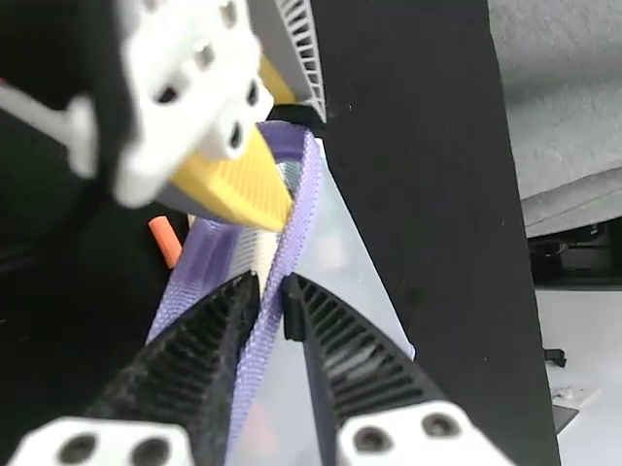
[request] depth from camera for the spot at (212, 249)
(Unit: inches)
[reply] Roughly 6.8 in from the viewpoint.
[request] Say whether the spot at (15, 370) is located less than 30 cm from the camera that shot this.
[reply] Yes
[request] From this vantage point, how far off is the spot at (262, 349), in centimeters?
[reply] Its depth is about 12.1 cm.
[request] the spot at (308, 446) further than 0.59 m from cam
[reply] No
